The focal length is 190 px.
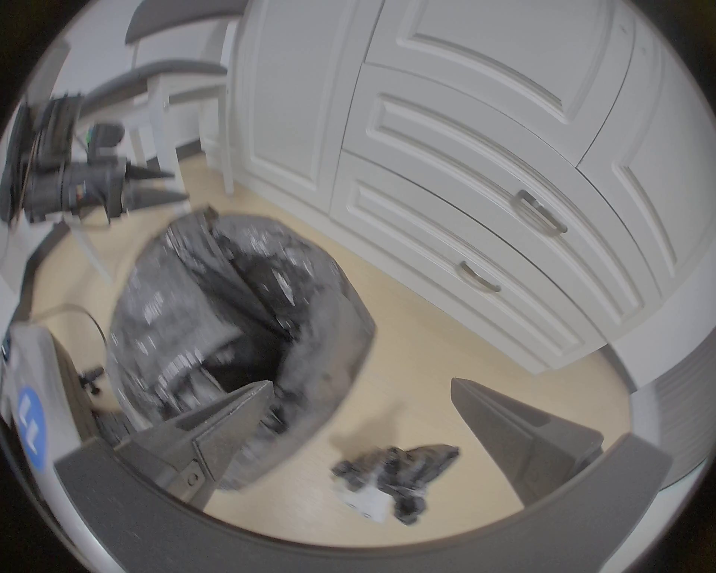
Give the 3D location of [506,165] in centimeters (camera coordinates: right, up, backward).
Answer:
(23.9, 19.5, -23.3)

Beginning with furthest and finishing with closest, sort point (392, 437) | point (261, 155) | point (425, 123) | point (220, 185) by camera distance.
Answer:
point (220, 185)
point (261, 155)
point (392, 437)
point (425, 123)

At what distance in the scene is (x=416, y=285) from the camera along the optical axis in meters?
0.510

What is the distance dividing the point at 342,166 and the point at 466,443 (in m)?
0.676

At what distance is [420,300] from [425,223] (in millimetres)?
219

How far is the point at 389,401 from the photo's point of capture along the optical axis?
348 millimetres

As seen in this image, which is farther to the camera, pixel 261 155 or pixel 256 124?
pixel 261 155

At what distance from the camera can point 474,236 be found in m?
0.340

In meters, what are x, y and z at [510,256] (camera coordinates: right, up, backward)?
(0.299, 0.060, -0.318)

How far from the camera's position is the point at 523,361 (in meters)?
0.444

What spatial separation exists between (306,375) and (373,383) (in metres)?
0.275

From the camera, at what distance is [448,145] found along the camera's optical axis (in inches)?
10.40

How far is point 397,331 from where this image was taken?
448 millimetres

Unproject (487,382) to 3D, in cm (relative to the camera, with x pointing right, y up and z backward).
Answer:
(33.6, -24.9, -41.5)

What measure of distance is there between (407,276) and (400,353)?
20.2cm

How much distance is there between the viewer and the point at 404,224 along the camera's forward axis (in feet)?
1.352

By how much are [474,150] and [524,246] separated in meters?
0.195

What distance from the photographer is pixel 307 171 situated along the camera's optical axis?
0.453 m

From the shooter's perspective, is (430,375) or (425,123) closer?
(425,123)

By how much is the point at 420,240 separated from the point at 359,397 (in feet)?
1.155

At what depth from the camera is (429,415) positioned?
0.344 m

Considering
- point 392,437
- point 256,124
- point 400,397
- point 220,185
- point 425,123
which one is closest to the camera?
point 425,123

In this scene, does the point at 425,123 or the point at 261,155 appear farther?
the point at 261,155
